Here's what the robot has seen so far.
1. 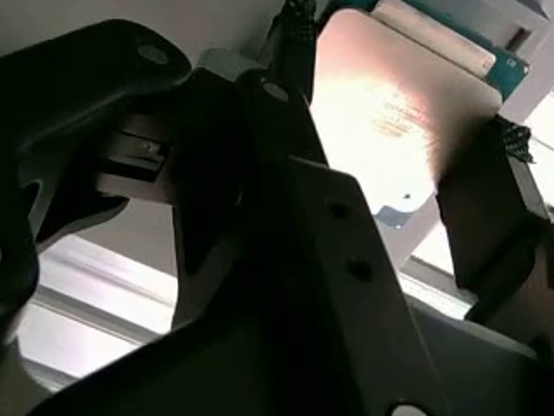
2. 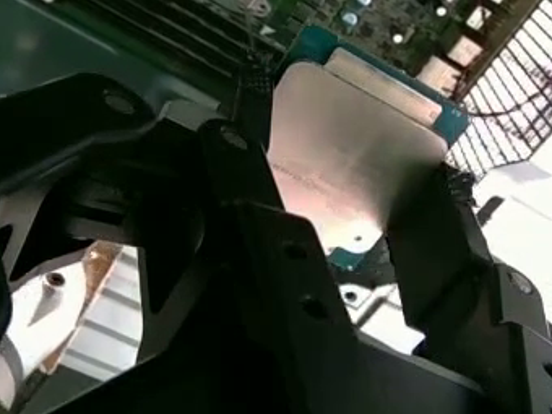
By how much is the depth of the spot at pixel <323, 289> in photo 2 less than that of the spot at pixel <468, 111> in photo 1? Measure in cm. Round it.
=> 6 cm
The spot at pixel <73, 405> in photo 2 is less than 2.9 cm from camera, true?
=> No
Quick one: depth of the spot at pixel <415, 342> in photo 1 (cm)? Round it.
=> 7 cm
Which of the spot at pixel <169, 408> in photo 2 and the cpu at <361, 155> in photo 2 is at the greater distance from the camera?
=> The cpu at <361, 155> in photo 2
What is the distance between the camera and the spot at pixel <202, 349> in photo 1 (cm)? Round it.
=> 7 cm
